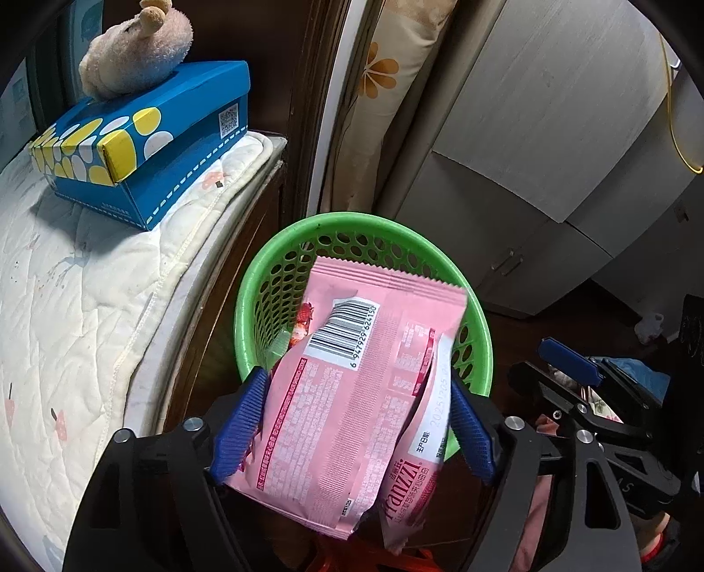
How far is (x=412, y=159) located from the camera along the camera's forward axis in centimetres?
56.6

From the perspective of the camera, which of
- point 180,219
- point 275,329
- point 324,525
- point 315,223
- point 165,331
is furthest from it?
point 275,329

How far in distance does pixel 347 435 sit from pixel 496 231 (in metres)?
0.656

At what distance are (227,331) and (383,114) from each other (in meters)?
0.518

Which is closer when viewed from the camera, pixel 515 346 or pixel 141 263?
pixel 141 263

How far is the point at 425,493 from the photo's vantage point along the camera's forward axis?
78 millimetres

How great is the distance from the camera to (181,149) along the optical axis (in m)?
0.153

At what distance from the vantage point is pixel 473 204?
54.1 centimetres

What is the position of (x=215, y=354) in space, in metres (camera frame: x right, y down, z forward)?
(-0.132, 0.054, 0.238)

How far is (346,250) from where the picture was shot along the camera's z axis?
326 mm

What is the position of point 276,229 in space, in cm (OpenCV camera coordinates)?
(-10.6, -10.0, 36.5)

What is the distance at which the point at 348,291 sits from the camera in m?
0.121

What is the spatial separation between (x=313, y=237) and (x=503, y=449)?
25.7 cm

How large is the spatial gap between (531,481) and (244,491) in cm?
9.7

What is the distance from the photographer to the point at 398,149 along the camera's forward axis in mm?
697

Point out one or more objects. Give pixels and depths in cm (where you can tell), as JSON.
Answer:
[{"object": "green basket", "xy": [264, 282], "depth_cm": 24.2}, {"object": "quilted bed cover", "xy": [66, 308]}]

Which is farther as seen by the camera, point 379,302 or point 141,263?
point 141,263

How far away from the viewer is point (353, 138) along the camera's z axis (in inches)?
21.85
